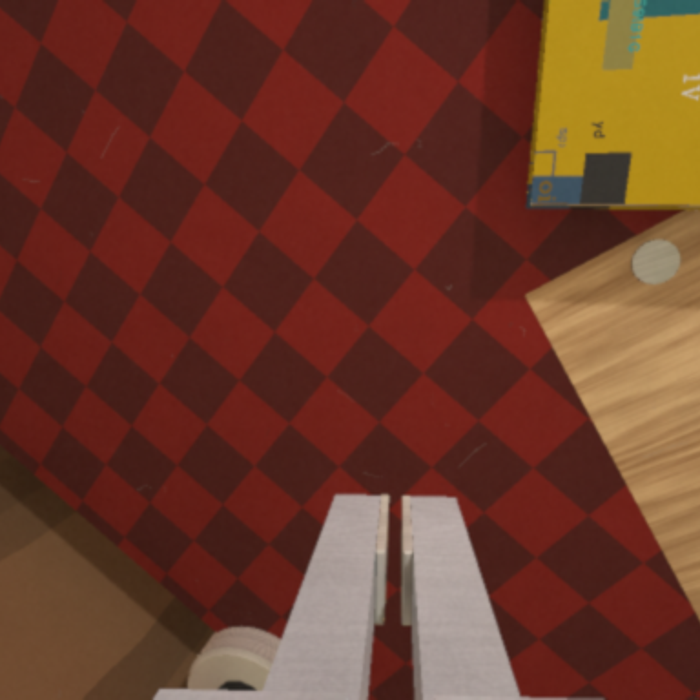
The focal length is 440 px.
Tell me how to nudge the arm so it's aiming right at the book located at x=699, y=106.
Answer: right: 12.0 centimetres, up: 14.6 centimetres
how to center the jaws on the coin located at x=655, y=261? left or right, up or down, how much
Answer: right: 12.4 centimetres, up: 9.0 centimetres
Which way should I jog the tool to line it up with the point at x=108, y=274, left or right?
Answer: left
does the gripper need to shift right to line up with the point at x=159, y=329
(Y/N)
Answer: N
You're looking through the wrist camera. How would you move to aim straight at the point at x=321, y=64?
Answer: left: 3.8 centimetres, up: 19.2 centimetres
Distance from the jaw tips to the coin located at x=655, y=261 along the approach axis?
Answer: about 8.4 centimetres
